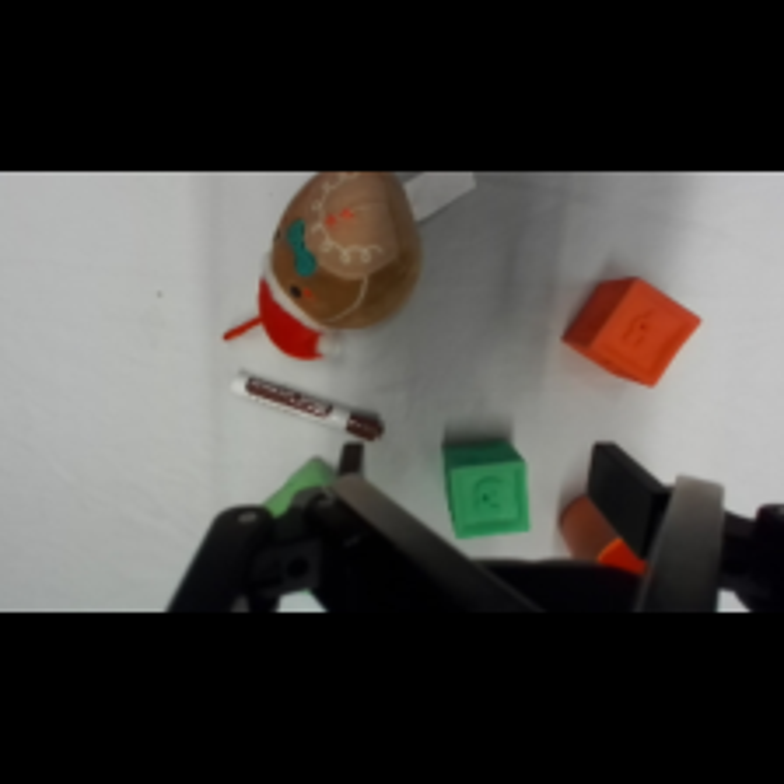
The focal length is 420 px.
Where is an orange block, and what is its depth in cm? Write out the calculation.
Position in the image: (631, 330)
Endpoints: (585, 299), (675, 359)
Size in the image = √((675 - 585)² + (359 - 299)²) = 108 px
Physical size ≈ 7.7 cm
Distance from the camera = focal length · physical size / size in the image = 420 · 7.7 / 108 = 29.9 cm
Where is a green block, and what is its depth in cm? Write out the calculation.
Position in the image: (484, 484)
Endpoints: (451, 493), (527, 485)
Size in the image = √((527 - 451)² + (493 - 485)²) = 76 px
Physical size ≈ 5.8 cm
Distance from the camera = focal length · physical size / size in the image = 420 · 5.8 / 76 = 32.1 cm
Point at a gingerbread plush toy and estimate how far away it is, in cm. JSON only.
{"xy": [344, 250], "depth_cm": 25.3}
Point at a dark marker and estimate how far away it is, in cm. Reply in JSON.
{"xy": [309, 404], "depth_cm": 34.6}
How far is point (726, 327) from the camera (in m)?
0.345
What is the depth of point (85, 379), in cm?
35.2
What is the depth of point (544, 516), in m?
0.376
